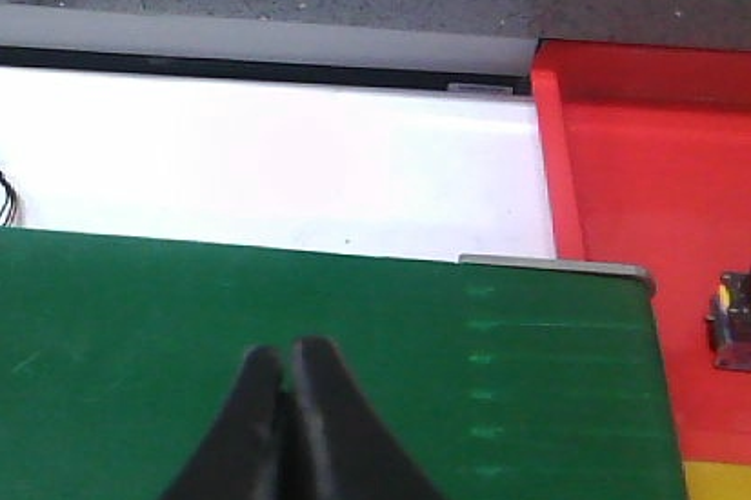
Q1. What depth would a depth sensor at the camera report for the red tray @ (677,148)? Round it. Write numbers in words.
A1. forty-nine centimetres

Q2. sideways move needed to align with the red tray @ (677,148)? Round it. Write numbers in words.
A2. right twenty-two centimetres

